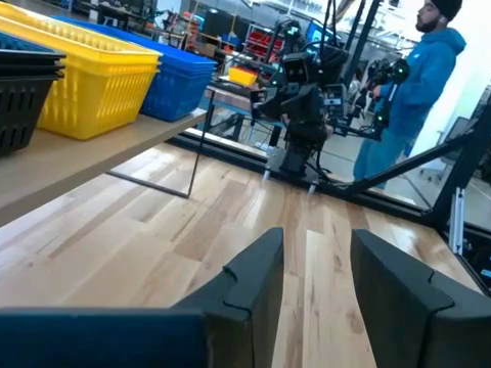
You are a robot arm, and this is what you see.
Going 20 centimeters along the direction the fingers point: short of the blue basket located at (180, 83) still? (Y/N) Y.
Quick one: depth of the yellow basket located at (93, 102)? Roughly 24.4 centimeters.
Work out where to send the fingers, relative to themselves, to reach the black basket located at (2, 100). 16.6 centimeters left; 3.9 centimeters up; 8.3 centimeters forward.
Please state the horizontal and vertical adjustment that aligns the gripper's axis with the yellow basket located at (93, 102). 15.9 centimeters left; 3.1 centimeters up.
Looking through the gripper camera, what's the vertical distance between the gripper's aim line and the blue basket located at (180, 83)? 3.9 centimeters up.
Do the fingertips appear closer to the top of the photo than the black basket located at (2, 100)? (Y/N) N.
